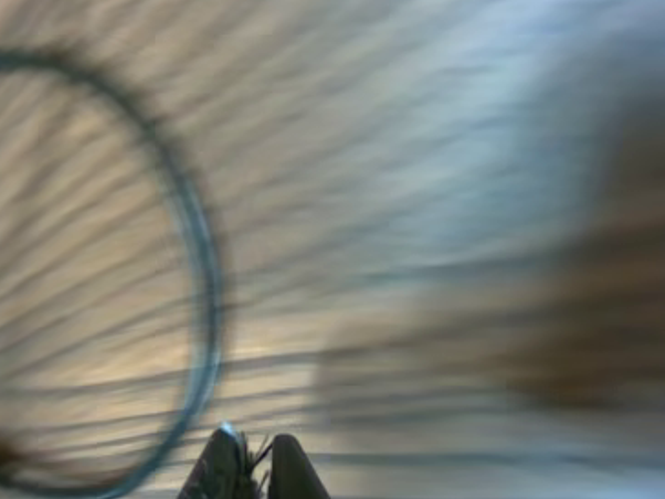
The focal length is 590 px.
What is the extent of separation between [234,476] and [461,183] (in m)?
0.058

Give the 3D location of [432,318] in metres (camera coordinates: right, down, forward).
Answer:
(0.017, 0.012, 0.108)

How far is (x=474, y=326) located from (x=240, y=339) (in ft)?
0.164

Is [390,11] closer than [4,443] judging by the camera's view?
Yes

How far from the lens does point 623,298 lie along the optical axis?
9.4 centimetres

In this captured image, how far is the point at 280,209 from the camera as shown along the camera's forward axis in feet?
0.384

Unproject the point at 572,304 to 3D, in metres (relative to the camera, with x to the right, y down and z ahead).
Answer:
(0.037, 0.009, 0.098)

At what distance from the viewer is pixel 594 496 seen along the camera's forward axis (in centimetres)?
10.2

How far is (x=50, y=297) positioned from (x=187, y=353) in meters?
0.048

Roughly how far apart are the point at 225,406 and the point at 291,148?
0.061 metres

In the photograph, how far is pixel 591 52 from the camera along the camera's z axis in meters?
0.090

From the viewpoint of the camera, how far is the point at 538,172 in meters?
0.096

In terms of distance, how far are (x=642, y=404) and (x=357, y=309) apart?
4.8 cm

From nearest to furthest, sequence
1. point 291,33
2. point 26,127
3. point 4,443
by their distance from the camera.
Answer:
point 291,33 < point 26,127 < point 4,443

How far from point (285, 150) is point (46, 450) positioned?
0.122 m

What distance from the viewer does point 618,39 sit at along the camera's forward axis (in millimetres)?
88

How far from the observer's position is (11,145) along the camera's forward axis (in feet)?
0.490

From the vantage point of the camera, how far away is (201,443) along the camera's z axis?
13.9cm

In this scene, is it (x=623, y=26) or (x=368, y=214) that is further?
(x=368, y=214)

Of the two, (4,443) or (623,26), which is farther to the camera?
(4,443)

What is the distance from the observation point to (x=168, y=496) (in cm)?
14.8

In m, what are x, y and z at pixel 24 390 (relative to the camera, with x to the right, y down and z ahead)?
(-0.092, 0.042, 0.168)

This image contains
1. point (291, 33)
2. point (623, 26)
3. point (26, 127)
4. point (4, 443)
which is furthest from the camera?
point (4, 443)
